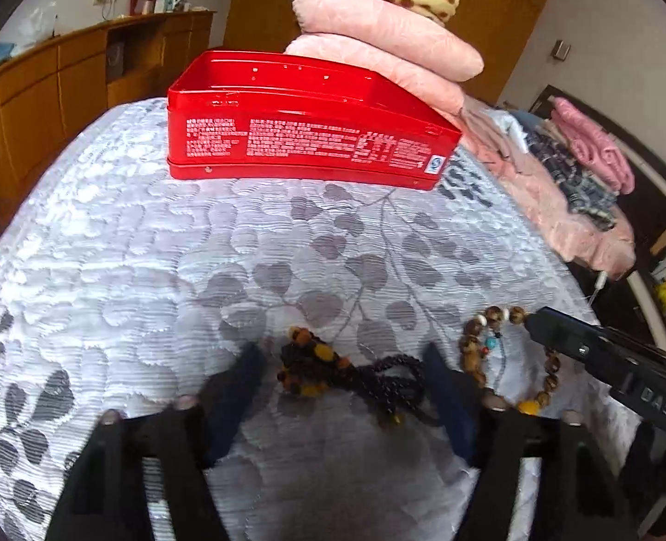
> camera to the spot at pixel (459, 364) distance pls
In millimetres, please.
143 millimetres.
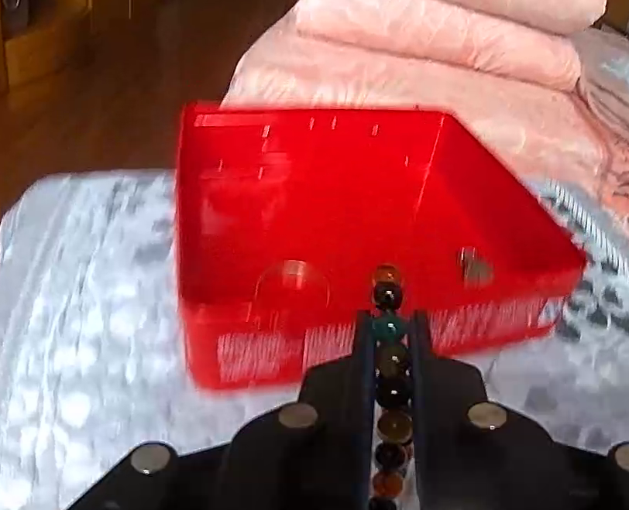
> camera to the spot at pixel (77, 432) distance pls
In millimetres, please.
226 millimetres.
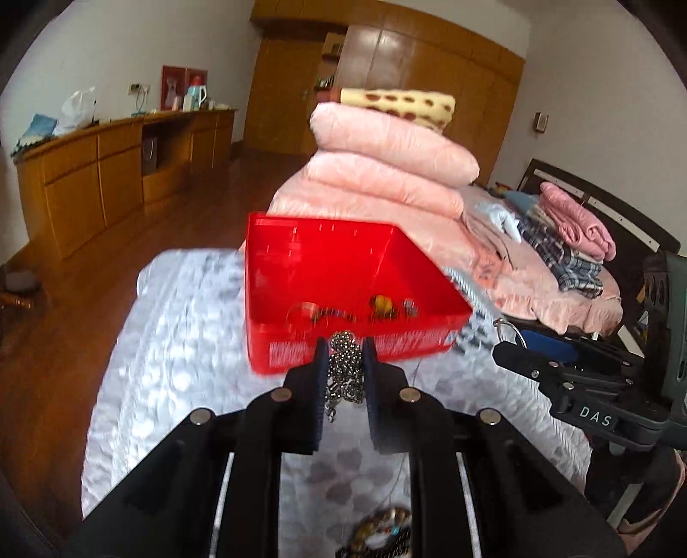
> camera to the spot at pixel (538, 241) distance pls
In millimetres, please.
1008 millimetres.
